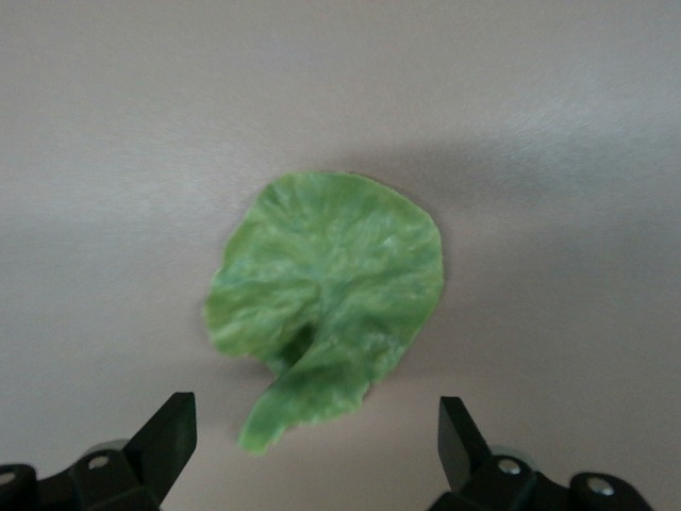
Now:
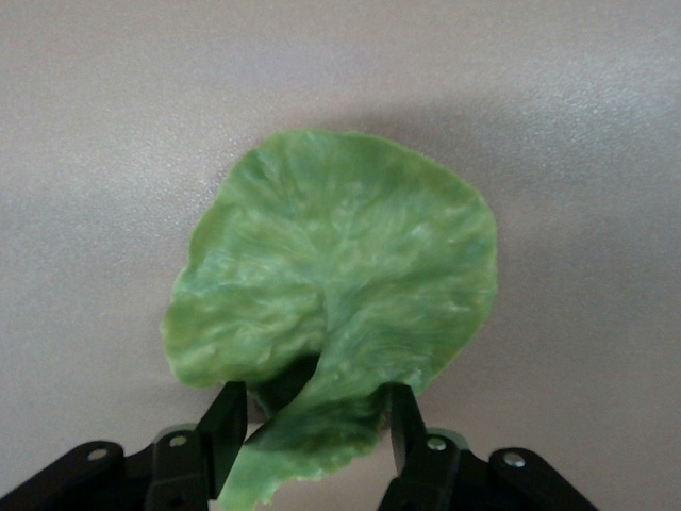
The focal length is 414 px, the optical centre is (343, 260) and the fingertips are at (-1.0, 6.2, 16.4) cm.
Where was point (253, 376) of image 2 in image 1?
[267, 348]
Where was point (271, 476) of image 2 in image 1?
[280, 421]
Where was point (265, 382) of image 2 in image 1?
[277, 349]
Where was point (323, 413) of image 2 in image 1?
[319, 373]
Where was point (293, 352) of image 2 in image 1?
[297, 330]
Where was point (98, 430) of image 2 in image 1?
[150, 389]
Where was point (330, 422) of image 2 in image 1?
[324, 380]
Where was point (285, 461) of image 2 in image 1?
[290, 409]
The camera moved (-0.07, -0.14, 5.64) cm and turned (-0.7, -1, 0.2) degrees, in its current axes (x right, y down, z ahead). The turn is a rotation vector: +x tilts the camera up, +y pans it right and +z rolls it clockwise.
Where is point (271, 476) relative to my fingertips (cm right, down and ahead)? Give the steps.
Match in image 1: (280, 421)
Lens distortion: small
With the camera's turn undone = (280, 421) rotated by (0.7, 1, -0.2) degrees = (288, 415)
Parallax in y = 415 − 476 = -61 px
Pixels from centre = 415 − 260 = 155 px
Depth = (focal length × move down − pixels from centre × move ahead) / parallax = (414 × (-0.14) − 155 × 5.64) / (-61) = (-57.96 − 874.2) / (-61) = -932.16 / (-61) = 15.3 cm
Right of the camera = (x − centre x) × depth / focal length = (271 − 343) × 15.3 / 414 = -2.7 cm
Down from the camera = (y − centre y) × depth / focal length = (476 − 260) × 15.3 / 414 = 8.0 cm
Offset = (right, down, depth) − fingertips = (-2.7, 8.0, 15.3) − (-1.0, 6.2, 16.4) = (-1.7, 1.8, -1.1) cm
Between the fingers? maybe
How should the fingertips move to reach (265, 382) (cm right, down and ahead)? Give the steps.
Match in image 1: (277, 349)
Lens distortion: small
With the camera's turn undone = (277, 349) rotated by (0.7, 1, -0.2) degrees = (285, 344)
Parallax in y = 344 − 382 = -38 px
Pixels from centre = 344 − 260 = 84 px
Depth = (focal length × move down − pixels from centre × move ahead) / parallax = (414 × (-0.14) − 84 × 5.64) / (-38) = (-57.96 − 473.76) / (-38) = -531.72 / (-38) = 14.0 cm
Right of the camera = (x − centre x) × depth / focal length = (265 − 343) × 14.0 / 414 = -2.6 cm
Down from the camera = (y − centre y) × depth / focal length = (382 − 260) × 14.0 / 414 = 4.1 cm
Offset = (right, down, depth) − fingertips = (-2.6, 4.1, 14.0) − (-1.0, 6.2, 16.4) = (-1.6, -2.1, -2.4) cm
Between the fingers? no
